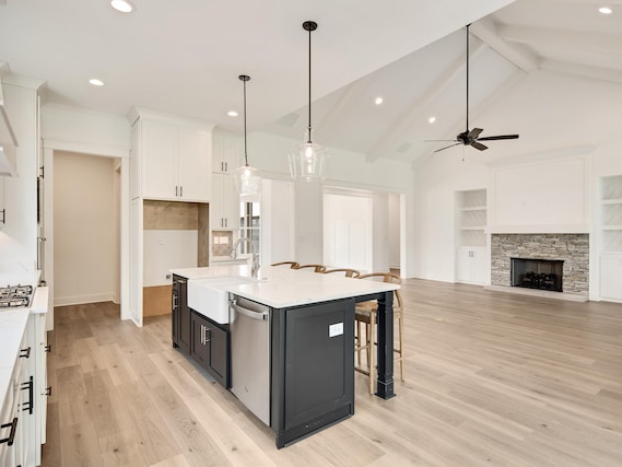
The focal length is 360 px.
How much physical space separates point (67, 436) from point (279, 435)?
1.38 meters

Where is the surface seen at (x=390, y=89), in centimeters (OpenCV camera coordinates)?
(149, -269, 663)

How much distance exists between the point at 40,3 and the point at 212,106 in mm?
2195

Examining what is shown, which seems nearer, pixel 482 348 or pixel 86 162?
pixel 482 348

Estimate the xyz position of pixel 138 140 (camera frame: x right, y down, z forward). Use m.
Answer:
(-2.33, -1.26, 4.98)

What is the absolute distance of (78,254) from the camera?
6.26 m

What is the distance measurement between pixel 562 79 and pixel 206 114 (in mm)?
6747

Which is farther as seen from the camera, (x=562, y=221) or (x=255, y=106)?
(x=562, y=221)

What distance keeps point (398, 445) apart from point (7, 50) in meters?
4.62

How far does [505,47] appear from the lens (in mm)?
6330

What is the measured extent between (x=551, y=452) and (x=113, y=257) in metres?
6.71

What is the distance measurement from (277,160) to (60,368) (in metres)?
4.79

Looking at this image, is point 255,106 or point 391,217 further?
point 391,217

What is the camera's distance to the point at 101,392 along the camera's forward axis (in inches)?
117

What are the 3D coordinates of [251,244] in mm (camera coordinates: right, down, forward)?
(-548, 102, 3391)

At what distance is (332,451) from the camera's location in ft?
7.00

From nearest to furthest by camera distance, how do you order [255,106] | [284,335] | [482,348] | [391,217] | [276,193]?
1. [284,335]
2. [482,348]
3. [255,106]
4. [276,193]
5. [391,217]

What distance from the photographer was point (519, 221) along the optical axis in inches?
286

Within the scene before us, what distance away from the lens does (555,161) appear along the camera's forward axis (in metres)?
6.77

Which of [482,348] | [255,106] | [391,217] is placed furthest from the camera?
[391,217]

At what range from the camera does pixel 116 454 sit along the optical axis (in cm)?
216

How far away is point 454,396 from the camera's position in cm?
279

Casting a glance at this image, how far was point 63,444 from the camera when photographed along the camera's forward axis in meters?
2.27
